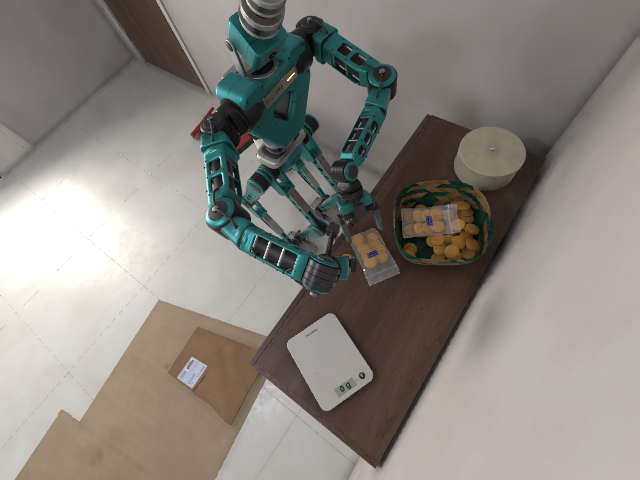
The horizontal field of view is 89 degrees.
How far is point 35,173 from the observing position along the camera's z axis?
2.533 m

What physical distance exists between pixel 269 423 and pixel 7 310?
1.854 m

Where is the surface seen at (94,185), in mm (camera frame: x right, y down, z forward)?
(-1656, -400, 2397)

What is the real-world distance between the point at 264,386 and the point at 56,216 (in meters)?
1.953

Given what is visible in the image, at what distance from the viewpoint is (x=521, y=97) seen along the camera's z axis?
45.20 inches

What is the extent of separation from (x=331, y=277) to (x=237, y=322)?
137.4 cm

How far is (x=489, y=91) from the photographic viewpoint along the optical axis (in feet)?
3.940

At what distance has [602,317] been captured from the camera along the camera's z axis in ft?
0.853

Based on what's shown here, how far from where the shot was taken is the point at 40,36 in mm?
2364

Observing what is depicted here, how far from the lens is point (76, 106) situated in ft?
9.070

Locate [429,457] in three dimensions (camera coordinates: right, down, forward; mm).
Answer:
(163, 324, 486)

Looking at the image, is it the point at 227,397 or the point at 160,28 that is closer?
the point at 227,397

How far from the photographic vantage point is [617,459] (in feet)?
0.561

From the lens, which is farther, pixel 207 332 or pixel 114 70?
pixel 114 70

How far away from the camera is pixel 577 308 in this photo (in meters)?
0.309

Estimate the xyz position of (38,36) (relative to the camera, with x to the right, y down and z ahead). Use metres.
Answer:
(-2.032, -1.469, 2.356)

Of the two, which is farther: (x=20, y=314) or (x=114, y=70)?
(x=114, y=70)

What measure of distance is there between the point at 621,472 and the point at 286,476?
1.686m

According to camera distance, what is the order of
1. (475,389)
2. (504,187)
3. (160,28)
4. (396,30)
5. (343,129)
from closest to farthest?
1. (475,389)
2. (504,187)
3. (396,30)
4. (343,129)
5. (160,28)

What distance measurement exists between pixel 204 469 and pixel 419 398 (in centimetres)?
126.6

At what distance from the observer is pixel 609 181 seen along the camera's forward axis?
1.389ft

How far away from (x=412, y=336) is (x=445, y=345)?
0.110 m

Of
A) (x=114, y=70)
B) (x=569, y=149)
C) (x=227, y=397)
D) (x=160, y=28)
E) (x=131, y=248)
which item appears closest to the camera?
(x=569, y=149)
